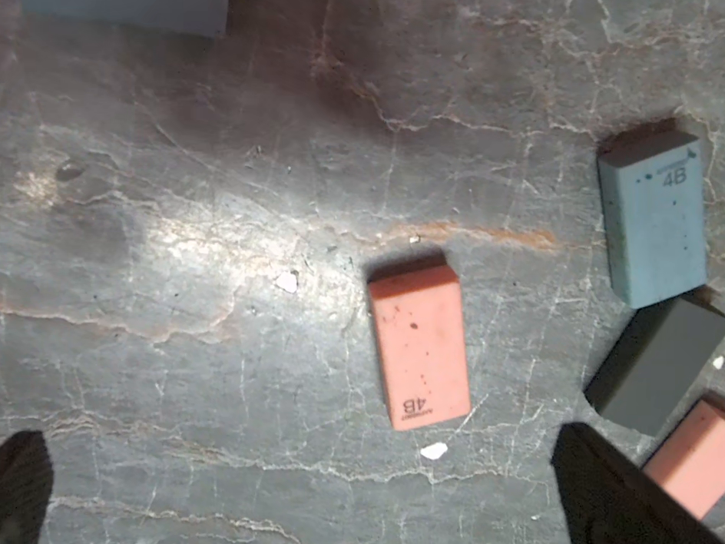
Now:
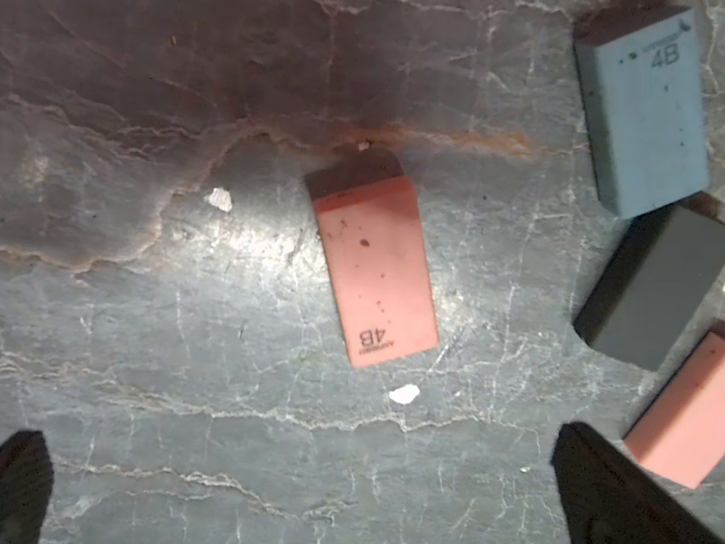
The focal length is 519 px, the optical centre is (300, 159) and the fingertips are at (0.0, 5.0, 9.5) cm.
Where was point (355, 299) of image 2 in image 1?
[402, 373]
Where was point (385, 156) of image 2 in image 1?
[432, 248]
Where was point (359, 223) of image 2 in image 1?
[409, 309]
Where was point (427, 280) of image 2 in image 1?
[464, 357]
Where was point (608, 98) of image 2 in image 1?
[626, 210]
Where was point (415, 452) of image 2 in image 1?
[439, 502]
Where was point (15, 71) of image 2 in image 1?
[120, 172]
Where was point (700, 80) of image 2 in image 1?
[702, 192]
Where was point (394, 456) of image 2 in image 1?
[421, 505]
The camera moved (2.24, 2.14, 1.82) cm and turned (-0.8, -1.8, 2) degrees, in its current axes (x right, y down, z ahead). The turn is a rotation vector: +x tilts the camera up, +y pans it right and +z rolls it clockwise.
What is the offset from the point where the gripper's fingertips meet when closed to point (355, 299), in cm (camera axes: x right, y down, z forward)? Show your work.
Match in image 1: (402, 373)
Lens distortion: small
Without the rotation = (402, 373) rotated by (0.8, 1.8, -2) degrees = (426, 362)
Parallax in x = 426 - 355 = 71 px
Pixels from centre = 426 - 300 = 126 px
Depth = (focal length * move right - pixels from centre * move ahead) / parallax = (519 * 2.24 - 126 * 1.82) / 71 = (1162.56 - 229.32) / 71 = 933.24 / 71 = 13.1 cm
Right of the camera ~ 1.4 cm
Down from the camera ~ 3.3 cm
From the fingertips = (right, down, depth) - fingertips = (1.4, 3.3, 13.1) - (0.0, 5.0, 9.5) = (1.4, -1.7, 3.6) cm
Would closing now pinch that exact spot? no
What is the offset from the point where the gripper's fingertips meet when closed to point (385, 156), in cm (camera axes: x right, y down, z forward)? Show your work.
Match in image 1: (432, 248)
Lens distortion: small, but non-square pixels can throw off triangulation
Estimated depth ~ 13.2 cm
Right of the camera = (x - centre x) * depth / focal length = (385 - 300) * 13.2 / 519 = 2.2 cm
Down from the camera = (y - centre y) * depth / focal length = (156 - 159) * 13.2 / 519 = -0.1 cm
From the fingertips = (right, down, depth) - fingertips = (2.2, -0.1, 13.2) - (0.0, 5.0, 9.5) = (2.2, -5.1, 3.7) cm
Would closing now pinch that exact spot? no
